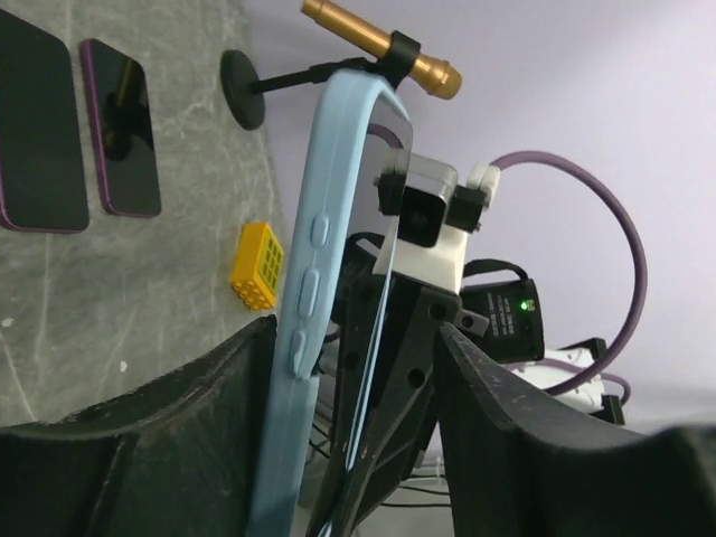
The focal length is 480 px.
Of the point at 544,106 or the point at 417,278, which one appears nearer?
the point at 417,278

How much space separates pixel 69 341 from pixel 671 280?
2.757 feet

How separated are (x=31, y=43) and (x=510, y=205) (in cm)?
64.3

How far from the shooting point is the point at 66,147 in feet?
1.193

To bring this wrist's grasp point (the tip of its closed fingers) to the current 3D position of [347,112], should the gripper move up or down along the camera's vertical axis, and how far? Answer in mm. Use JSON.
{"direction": "up", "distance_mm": 52}

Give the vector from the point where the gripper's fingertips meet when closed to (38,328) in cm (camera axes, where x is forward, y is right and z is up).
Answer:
(18.0, -21.4, -2.2)

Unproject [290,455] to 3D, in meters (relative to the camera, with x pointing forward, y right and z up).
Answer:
(0.113, -0.016, -0.044)

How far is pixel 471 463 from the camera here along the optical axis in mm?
90

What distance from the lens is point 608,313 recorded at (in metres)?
0.798

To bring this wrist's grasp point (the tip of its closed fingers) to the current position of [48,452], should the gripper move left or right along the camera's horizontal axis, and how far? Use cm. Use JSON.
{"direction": "left", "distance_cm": 2.9}

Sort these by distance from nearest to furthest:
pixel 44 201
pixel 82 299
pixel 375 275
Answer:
pixel 375 275
pixel 44 201
pixel 82 299

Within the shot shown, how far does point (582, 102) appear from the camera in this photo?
28.59 inches

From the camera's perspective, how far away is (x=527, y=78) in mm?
730

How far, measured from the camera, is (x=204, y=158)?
1.881 feet

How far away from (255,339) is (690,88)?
0.835 meters

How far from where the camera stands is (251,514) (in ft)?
0.379

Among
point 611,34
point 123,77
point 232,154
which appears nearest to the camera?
point 123,77

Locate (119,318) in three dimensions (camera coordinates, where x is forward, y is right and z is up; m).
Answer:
(0.403, -0.197, -0.041)

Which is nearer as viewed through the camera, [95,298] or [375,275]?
[375,275]

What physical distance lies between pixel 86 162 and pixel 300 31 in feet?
1.644

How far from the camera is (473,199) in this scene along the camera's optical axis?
0.230m

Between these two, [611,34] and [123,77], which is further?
[611,34]

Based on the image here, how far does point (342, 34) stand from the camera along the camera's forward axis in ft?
2.001

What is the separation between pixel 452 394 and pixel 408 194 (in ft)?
0.440

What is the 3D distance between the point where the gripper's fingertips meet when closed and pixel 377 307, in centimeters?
8.0

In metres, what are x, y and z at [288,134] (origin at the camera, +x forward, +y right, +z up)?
(0.803, -0.115, 0.221)

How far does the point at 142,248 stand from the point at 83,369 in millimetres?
126
